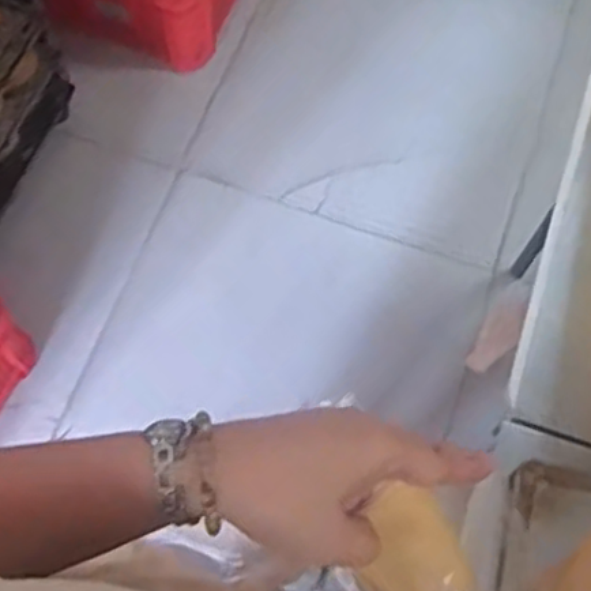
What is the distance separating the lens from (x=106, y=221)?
1.520m

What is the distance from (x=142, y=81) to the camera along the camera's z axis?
5.368 ft

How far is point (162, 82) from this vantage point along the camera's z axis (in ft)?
5.417

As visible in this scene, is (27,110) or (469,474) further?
(27,110)

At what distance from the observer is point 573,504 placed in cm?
64.2

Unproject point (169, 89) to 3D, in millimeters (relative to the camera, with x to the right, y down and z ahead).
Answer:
(-241, -395, 1652)

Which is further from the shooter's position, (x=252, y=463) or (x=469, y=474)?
(x=469, y=474)

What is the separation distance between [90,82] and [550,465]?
120.7 centimetres

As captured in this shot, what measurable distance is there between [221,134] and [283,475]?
48.91 inches

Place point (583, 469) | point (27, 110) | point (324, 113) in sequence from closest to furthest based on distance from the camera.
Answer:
point (583, 469) → point (27, 110) → point (324, 113)

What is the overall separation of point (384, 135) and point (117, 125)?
488 millimetres

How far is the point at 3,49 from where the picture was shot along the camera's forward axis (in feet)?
4.281

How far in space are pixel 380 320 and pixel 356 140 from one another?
1.099 feet

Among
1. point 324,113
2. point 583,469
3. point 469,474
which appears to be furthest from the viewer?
point 324,113

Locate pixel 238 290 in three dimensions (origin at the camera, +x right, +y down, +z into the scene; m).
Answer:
(-0.096, -0.008, 1.478)

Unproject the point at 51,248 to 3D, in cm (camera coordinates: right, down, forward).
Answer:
(-42.2, -8.1, 150.0)

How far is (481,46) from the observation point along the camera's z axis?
177.0 centimetres

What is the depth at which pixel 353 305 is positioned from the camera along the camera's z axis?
1457 mm

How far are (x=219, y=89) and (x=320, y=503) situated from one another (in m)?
1.324

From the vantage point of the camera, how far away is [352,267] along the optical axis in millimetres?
1480

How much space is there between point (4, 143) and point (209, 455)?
3.746 ft

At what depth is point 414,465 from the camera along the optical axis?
0.417 metres
